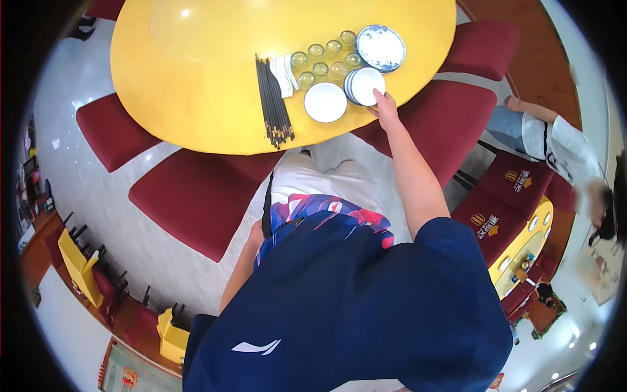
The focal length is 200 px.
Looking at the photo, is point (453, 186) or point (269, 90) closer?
point (269, 90)

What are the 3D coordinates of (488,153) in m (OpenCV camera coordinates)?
(1.726, -0.495, 1.537)

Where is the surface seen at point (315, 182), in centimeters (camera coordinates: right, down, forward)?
(-2.5, -5.1, 58.1)

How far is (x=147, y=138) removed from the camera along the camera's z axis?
583mm

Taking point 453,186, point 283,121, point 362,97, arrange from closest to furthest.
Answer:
point 362,97 → point 283,121 → point 453,186

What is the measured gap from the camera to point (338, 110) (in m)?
0.503

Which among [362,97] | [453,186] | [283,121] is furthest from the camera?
[453,186]

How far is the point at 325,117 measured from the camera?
0.512m

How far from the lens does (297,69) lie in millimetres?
509

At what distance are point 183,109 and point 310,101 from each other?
463mm

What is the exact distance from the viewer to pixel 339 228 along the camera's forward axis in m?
0.380

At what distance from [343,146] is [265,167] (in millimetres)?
715

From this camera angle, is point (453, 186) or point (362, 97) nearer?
point (362, 97)

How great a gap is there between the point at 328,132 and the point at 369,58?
28.0 centimetres

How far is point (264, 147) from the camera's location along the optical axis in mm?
609

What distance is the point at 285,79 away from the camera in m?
0.506

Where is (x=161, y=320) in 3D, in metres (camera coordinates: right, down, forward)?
(-2.002, 1.470, 1.498)

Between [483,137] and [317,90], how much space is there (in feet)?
5.407

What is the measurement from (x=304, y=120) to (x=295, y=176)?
0.582 feet

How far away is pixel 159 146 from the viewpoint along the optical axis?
45.35 inches

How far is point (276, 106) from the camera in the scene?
553mm

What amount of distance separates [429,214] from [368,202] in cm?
28.5
